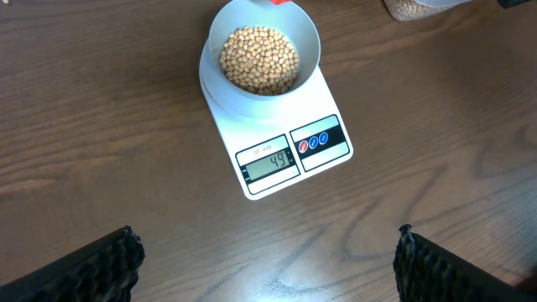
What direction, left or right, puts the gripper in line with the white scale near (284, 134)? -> Right.
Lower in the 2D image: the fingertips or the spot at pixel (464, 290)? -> The spot at pixel (464, 290).
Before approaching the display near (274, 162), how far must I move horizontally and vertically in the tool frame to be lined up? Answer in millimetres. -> 4 millimetres right and 89 millimetres down.
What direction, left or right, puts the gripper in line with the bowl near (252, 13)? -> Left.
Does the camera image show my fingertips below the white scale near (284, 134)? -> Yes.
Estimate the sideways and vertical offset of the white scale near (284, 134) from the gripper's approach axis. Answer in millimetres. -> 16 millimetres right and 59 millimetres down.
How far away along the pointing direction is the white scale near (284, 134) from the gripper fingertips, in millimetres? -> Approx. 244 millimetres.
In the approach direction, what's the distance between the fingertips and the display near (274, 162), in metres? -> Approx. 0.226 metres.
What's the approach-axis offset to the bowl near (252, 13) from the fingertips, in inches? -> Approx. 11.1 inches.
